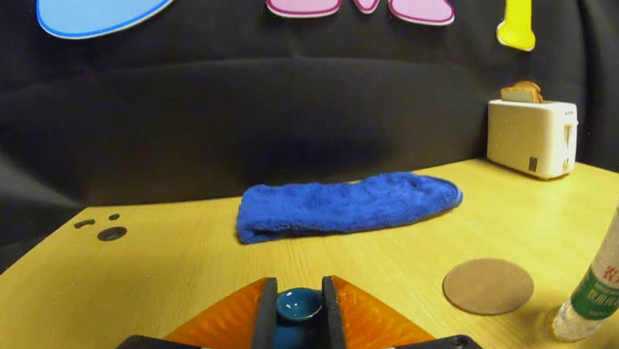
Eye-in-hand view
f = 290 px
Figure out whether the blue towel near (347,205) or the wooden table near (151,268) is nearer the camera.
the wooden table
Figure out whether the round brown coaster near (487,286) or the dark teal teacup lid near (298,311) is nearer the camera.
the dark teal teacup lid
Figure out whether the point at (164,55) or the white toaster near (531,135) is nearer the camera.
the point at (164,55)
